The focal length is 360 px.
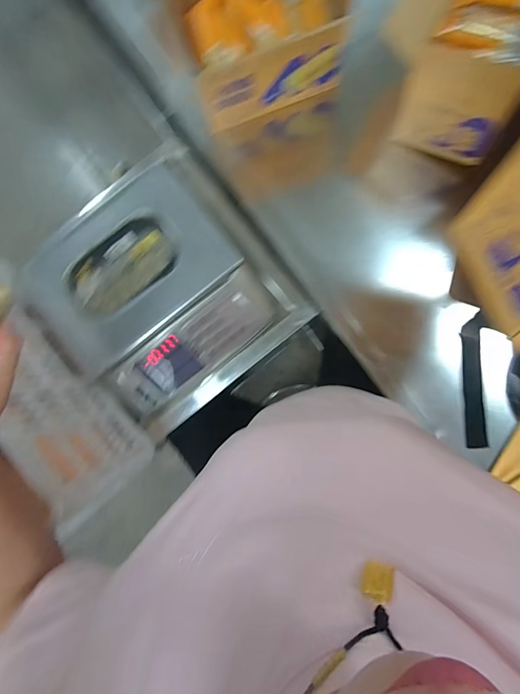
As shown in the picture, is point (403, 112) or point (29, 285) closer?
point (403, 112)

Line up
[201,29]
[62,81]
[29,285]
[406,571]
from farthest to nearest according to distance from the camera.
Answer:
[62,81], [29,285], [201,29], [406,571]

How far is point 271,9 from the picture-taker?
542mm

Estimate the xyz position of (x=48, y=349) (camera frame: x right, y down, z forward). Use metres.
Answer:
(-0.343, 0.005, 0.582)

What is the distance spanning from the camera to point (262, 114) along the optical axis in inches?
23.29

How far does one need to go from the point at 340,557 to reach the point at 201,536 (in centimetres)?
9.2

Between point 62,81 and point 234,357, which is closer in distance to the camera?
point 234,357

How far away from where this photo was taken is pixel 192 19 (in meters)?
0.513

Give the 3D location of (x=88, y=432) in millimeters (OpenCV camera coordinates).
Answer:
(-244, 121, 511)

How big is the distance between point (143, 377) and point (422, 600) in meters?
0.524

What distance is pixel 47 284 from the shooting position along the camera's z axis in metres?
0.581

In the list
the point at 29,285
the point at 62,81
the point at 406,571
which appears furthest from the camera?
the point at 62,81

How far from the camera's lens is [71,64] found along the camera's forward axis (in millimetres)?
1188

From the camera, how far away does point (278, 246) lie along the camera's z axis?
0.619 meters

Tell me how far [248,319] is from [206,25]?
17.34 inches

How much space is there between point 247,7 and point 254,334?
492 millimetres

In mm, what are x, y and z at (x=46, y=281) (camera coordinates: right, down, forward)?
(-346, -106, 581)

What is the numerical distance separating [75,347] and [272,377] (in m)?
0.683

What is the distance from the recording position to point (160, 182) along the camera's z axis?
0.600m

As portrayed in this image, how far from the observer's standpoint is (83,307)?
0.581 meters

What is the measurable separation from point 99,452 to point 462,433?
541 mm

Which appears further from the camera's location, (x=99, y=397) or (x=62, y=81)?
(x=62, y=81)

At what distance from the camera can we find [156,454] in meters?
0.629
